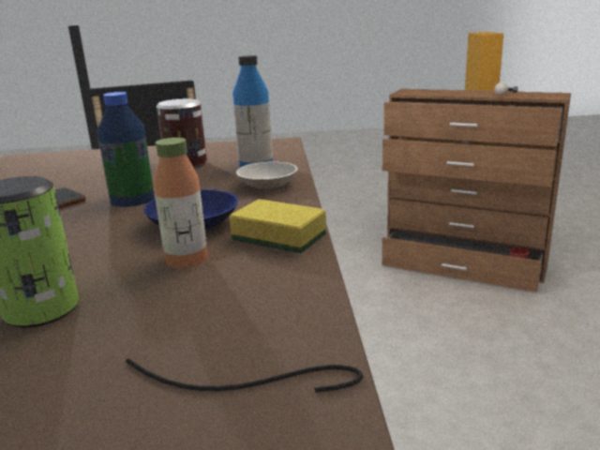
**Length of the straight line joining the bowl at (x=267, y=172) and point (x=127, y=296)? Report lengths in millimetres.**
387 mm.

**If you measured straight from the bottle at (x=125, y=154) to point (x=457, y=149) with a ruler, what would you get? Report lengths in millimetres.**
1637 mm.

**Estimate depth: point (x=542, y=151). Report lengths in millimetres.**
1991 mm.

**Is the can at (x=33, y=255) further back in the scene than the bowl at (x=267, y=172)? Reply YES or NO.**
NO.

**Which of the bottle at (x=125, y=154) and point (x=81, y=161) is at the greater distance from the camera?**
Point (x=81, y=161).

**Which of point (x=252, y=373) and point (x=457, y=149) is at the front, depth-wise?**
Point (x=252, y=373).

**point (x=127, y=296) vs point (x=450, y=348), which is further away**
Point (x=450, y=348).

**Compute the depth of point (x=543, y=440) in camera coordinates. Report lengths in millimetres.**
1485 mm.

